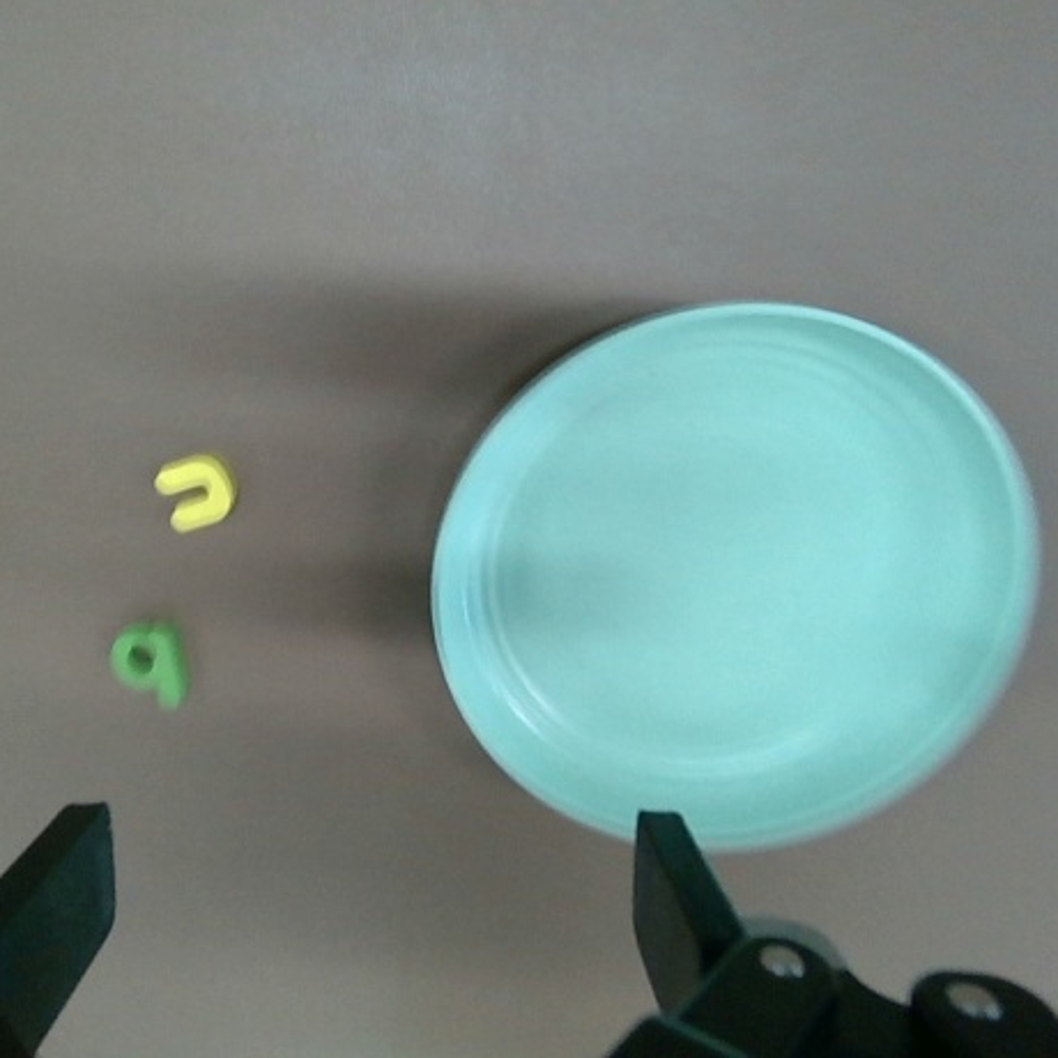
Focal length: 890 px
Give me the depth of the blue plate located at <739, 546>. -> approx. 31.3 cm
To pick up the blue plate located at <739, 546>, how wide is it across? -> approx. 19.8 cm
